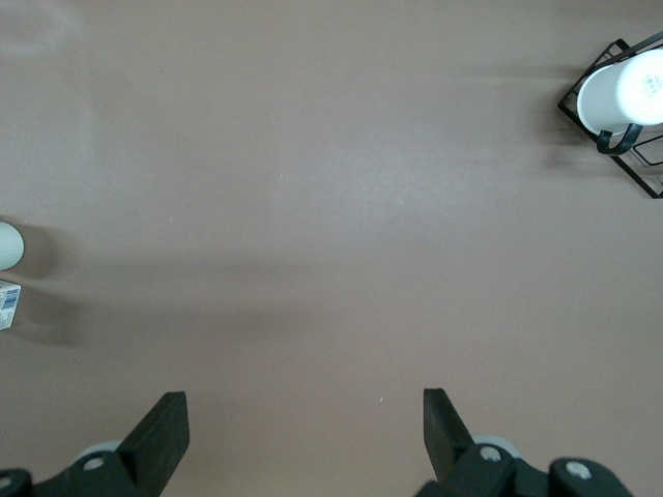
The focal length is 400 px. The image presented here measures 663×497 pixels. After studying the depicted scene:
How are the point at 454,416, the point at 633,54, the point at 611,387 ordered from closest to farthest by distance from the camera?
the point at 454,416 < the point at 633,54 < the point at 611,387

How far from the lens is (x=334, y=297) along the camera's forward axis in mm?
645

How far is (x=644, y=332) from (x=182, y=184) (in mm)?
792

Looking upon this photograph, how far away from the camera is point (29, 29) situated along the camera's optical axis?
597mm

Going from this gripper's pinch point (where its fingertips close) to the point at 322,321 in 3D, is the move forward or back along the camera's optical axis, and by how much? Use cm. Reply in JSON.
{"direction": "forward", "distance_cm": 48.5}

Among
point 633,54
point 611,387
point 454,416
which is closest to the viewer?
point 454,416

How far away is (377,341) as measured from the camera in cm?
65.4

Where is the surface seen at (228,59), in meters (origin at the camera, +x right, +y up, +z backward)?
(-0.161, 0.291, -0.607)

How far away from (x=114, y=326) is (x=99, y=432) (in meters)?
0.184

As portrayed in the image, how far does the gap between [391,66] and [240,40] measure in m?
0.232

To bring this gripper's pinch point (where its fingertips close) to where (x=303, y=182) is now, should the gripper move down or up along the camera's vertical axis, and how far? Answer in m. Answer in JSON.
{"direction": "up", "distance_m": 0.165}

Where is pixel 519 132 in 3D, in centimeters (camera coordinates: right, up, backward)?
(29.1, 18.6, -62.5)

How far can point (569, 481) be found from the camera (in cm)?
9.2

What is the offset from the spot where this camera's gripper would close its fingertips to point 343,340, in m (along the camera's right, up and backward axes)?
(0.026, -0.087, -0.489)

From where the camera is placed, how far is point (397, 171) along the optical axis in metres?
0.628

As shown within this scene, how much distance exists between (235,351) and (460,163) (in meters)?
0.469

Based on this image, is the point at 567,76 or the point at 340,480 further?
the point at 340,480

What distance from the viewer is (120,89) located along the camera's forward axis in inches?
23.94

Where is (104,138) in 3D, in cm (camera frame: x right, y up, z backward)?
(-35.5, 17.3, -61.5)

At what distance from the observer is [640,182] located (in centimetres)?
63.2

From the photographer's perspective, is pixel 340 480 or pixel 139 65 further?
pixel 340 480

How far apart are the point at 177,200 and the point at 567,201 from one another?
61.8cm

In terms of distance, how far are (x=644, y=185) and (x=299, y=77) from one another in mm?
571

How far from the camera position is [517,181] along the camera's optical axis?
63.3 centimetres

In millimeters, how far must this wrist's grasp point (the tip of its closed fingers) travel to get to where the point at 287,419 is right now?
551

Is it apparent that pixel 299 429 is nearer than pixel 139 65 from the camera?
No

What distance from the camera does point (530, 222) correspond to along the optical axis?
2.098 feet
